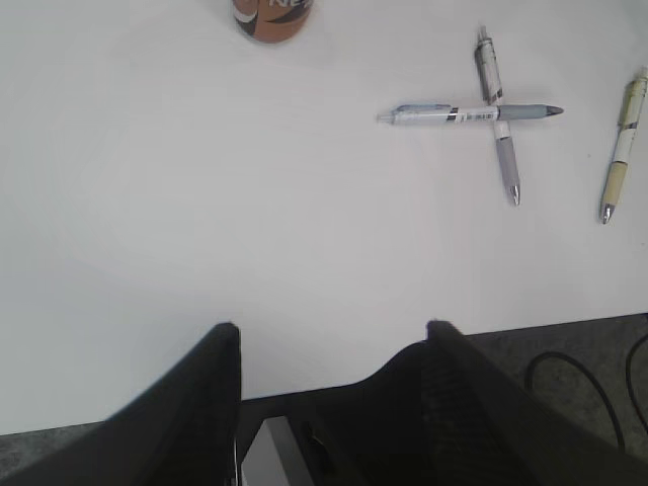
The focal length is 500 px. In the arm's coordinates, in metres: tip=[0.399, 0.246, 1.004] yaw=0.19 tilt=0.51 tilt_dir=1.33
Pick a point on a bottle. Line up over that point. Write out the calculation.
Bottle: at (270, 20)
Going straight down, the gripper lands at: (251, 301)
Gap right in the picture ≈ 0.006 m
Gap up in the picture ≈ 0.188 m
Picture right, in the arm's axes = (cos(yaw), sin(yaw)) = (cos(0.19), sin(0.19)) = (0.982, 0.189)
Picture up, in the arm's axes = (-sin(yaw), cos(yaw)) = (-0.189, 0.982)
Move = gap right * picture right + gap up * picture up = 0.006 * (0.982, 0.189) + 0.188 * (-0.189, 0.982) = (-0.030, 0.186) m
New position = tip + move = (0.399, 0.246) + (-0.030, 0.186) = (0.369, 0.432) m
Length of the move = sqrt((-0.030)^2 + 0.186^2) = 0.188 m
Lined up to begin with (within 0.02 m)? 0.188 >= 0.02, so no
